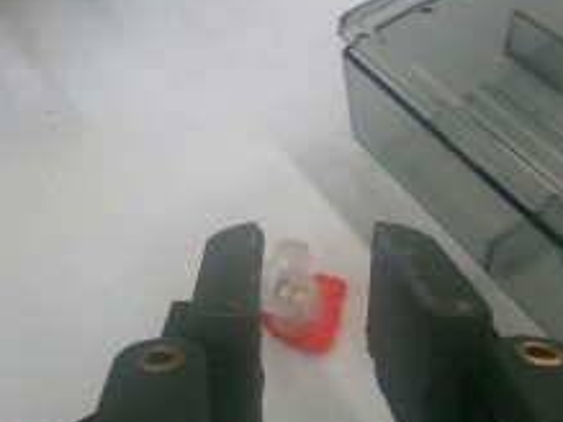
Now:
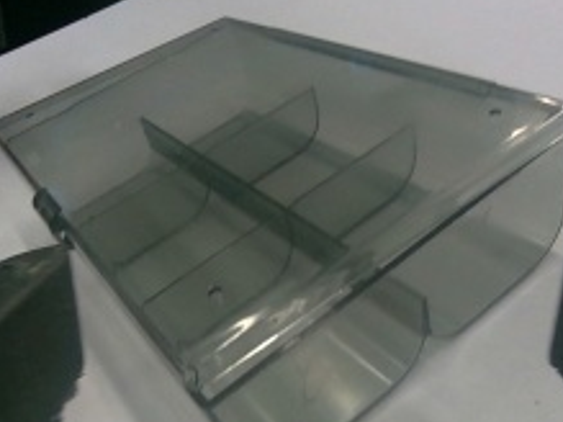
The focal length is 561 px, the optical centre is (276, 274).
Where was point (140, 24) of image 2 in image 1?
out of view
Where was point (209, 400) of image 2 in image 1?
moved
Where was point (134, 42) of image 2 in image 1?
out of view
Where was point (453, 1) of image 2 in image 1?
out of view
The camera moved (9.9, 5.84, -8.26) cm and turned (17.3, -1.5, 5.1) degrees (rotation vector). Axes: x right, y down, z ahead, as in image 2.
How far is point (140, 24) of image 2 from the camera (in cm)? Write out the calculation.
Same point in image 1: out of view, so can't triangulate
Depth by eye ≈ 46.3 cm
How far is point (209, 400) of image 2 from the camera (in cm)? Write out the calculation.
Same point in image 1: it moved, so can't triangulate
Depth by eye ≈ 11.3 cm
